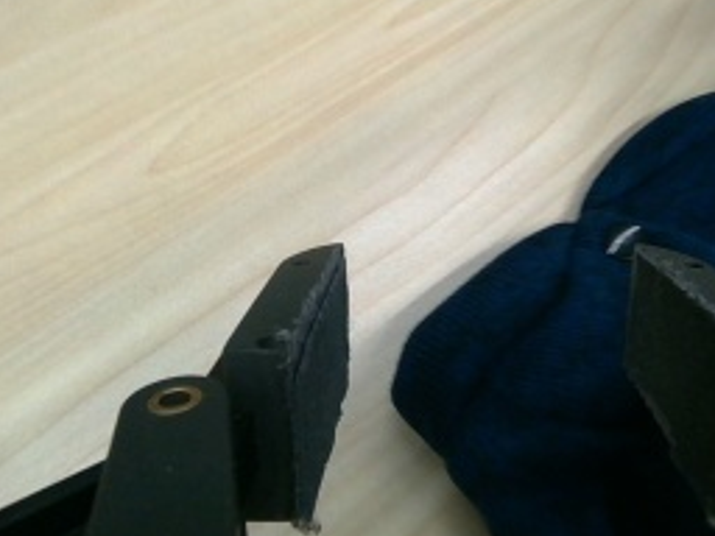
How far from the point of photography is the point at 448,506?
0.500ft

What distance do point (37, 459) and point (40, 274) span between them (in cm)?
5.0

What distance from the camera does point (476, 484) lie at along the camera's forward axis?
0.138 m

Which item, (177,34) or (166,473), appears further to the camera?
(177,34)

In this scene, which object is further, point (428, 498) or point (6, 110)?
point (6, 110)

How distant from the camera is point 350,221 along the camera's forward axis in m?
0.185

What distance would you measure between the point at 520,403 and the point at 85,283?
0.123m

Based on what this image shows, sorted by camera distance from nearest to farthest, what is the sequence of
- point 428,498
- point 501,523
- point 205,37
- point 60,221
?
point 501,523
point 428,498
point 60,221
point 205,37

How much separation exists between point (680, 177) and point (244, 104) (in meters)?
0.142

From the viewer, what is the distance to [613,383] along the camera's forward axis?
130mm

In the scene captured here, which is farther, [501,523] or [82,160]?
[82,160]

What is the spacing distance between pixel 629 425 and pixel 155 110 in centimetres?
16.7

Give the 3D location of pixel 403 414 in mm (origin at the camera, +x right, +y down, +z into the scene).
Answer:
(12, 38, 157)

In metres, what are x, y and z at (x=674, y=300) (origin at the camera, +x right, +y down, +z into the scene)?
(0.046, 0.005, 0.083)

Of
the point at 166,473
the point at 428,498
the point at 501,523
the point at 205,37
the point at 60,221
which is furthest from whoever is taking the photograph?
the point at 205,37

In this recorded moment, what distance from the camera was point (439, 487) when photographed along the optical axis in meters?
0.154

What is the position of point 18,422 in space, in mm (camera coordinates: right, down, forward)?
(-84, 39, 163)

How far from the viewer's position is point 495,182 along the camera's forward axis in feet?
0.625

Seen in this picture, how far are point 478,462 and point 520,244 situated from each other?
0.207ft

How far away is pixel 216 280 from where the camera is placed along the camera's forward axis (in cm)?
17.8

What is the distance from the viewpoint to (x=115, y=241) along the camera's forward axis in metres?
0.183

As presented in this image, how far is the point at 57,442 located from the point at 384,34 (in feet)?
0.528

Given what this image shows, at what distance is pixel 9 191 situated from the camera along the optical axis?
0.625 feet
